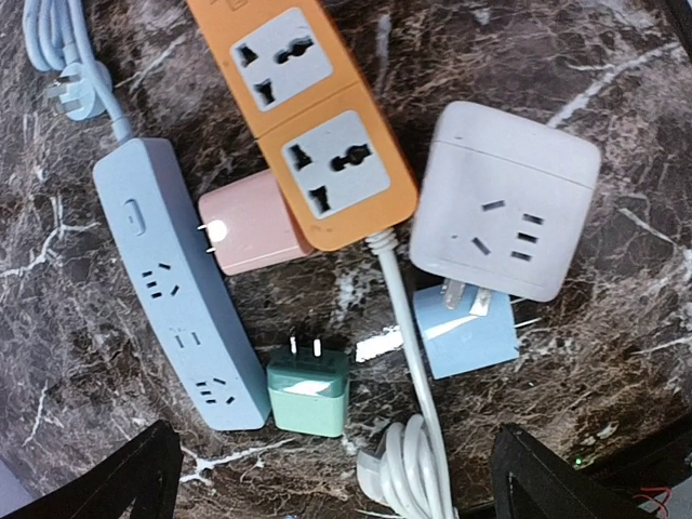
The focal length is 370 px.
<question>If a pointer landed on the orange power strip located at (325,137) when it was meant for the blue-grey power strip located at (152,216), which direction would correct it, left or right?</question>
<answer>left</answer>
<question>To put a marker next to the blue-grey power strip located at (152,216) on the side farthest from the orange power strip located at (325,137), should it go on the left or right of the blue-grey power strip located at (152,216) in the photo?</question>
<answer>left</answer>
